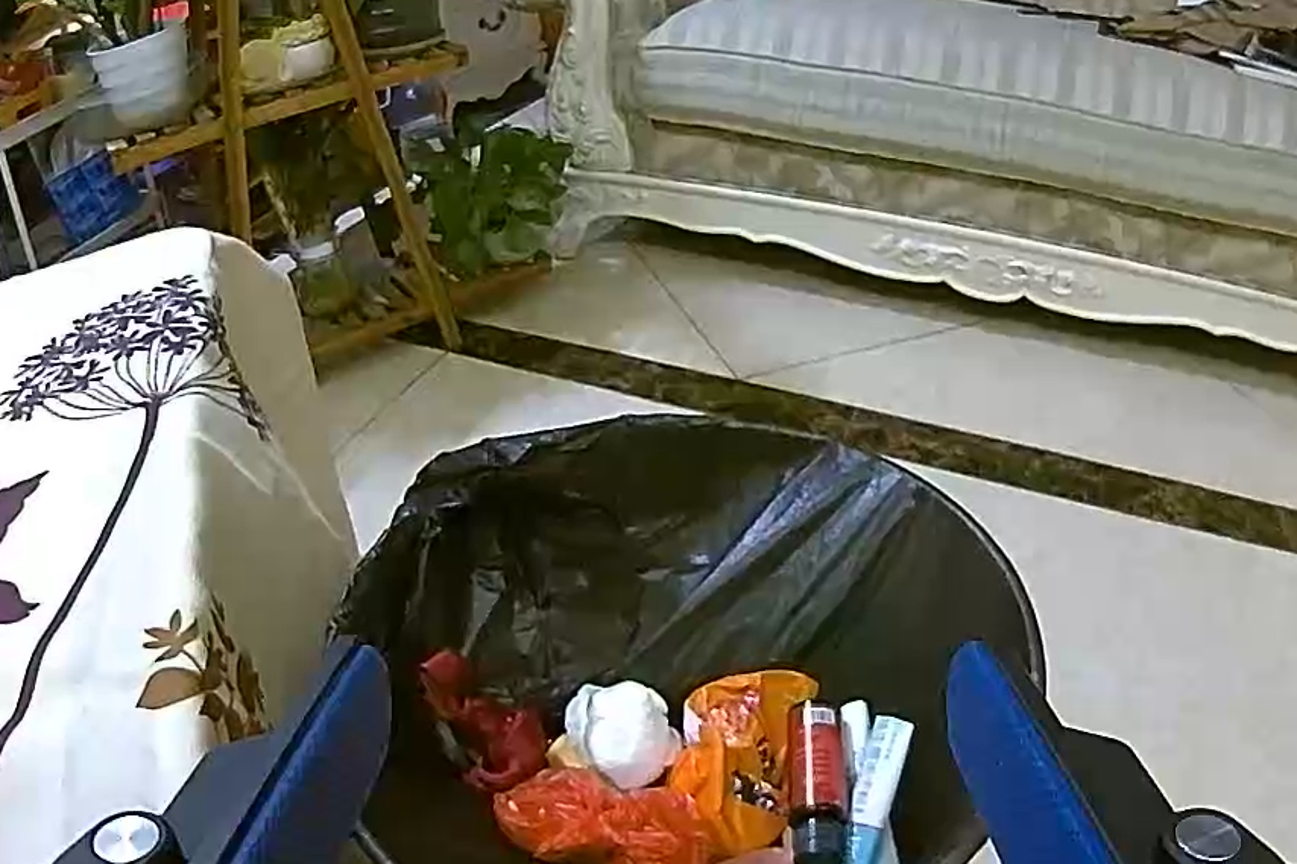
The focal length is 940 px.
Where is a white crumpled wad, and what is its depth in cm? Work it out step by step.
Location: (620, 732)
Opposite edges: (570, 701), (671, 759)
Size in the image = √((671 − 570)² + (759 − 701)²) = 116 px
Actual size ≈ 4.8 cm
Depth = focal length × actual size ÷ size in the image = 940 × 4.8 ÷ 116 = 38.9 cm
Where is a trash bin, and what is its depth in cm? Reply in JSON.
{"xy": [974, 565], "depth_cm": 35.8}
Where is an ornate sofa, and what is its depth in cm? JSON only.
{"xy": [989, 117], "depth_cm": 130.5}
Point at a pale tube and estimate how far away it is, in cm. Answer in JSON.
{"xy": [875, 785], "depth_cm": 33.4}
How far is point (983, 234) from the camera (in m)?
1.44
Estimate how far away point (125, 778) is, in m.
0.20
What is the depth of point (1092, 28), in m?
1.38
